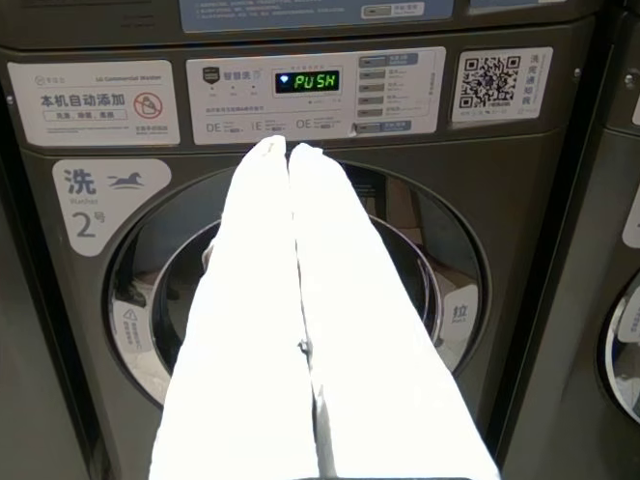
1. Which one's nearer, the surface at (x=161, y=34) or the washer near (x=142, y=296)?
Going with the surface at (x=161, y=34).
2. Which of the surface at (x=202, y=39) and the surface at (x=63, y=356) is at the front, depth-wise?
The surface at (x=202, y=39) is closest.
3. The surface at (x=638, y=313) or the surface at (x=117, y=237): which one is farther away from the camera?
I think the surface at (x=638, y=313).
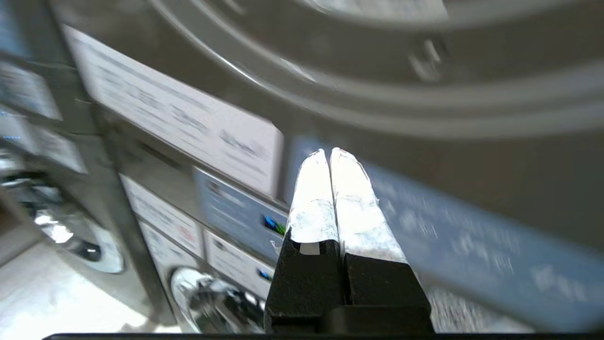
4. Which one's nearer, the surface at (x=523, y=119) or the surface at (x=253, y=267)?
Going with the surface at (x=523, y=119).
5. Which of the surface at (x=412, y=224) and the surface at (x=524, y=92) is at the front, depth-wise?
The surface at (x=524, y=92) is closest.
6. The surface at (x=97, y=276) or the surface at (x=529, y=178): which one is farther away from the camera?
I think the surface at (x=97, y=276).
